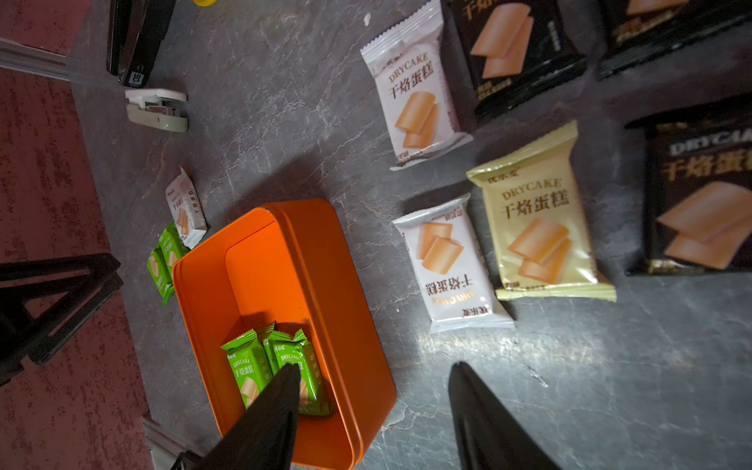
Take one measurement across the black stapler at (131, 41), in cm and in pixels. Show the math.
Physical span ~ 6.7 cm
Opposite edges: (108, 40), (159, 44)
Span in pixels = sqrt((159 - 108)**2 + (44 - 40)**2) = 51 px
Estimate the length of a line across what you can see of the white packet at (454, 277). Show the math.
Physical span ~ 7.7 cm
Opposite edges: (431, 208), (471, 326)
Span in pixels = sqrt((471 - 431)**2 + (326 - 208)**2) = 125 px
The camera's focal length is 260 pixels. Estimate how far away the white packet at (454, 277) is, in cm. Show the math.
Distance = focal length * physical span / span in pixels = 260 * 7.7 / 125 = 16.0 cm
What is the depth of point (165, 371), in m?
0.487
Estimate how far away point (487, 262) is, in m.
0.172
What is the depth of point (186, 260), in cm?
26.7
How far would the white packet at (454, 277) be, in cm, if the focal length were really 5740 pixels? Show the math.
Distance = focal length * physical span / span in pixels = 5740 * 7.7 / 125 = 353.6 cm
